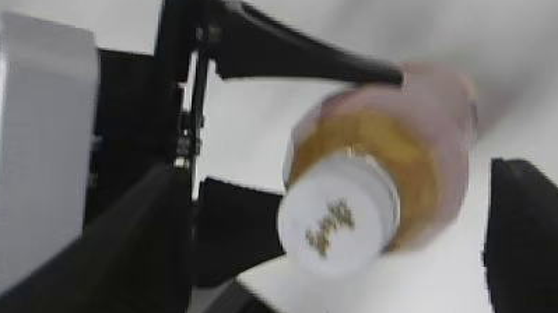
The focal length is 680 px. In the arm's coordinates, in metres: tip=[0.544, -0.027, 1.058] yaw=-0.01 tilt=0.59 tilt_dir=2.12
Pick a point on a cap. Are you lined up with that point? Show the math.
Cap: pixel (337, 213)
Where the gripper would land: (449, 164)
Error right in the picture ≈ -0.022 m
Error up in the picture ≈ -0.009 m
Picture right, in the arm's axes = (cos(yaw), sin(yaw)) = (cos(-0.01), sin(-0.01)) = (1.000, -0.010)
Picture up, in the arm's axes = (-sin(yaw), cos(yaw)) = (0.010, 1.000)
Move = error right × picture right + error up × picture up = -0.022 × (1.000, -0.010) + (-0.009) × (0.010, 1.000) = (-0.022, -0.009) m
Target = tip + move = (0.544, -0.027) + (-0.022, -0.009) = (0.522, -0.036) m
Distance to move = √((-0.022)² + (-0.009)²) = 0.024 m
Lined up (within 0.02 m)? 0.024 ≥ 0.02, so no
